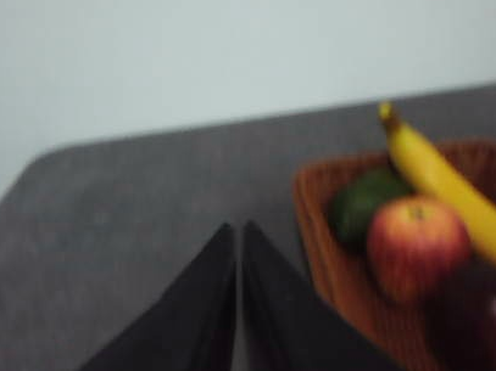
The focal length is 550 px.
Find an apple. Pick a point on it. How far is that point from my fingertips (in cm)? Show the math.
Where the fingertips would meet: at (243, 239), depth ≈ 12.3 cm
Apple: at (416, 247), depth ≈ 35.7 cm
Ahead = object depth - fingertip depth = 35.7 - 12.3 = 23.4 cm
Right of the fingertips ≈ 11.3 cm
Down from the fingertips ≈ 6.1 cm
Straight-line distance = √(ahead² + right² + down²) = √(23.4² + 11.3² + 6.1²) = 26.7 cm
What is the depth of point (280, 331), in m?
0.08
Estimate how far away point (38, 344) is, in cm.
41.9
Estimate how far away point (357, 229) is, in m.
0.42
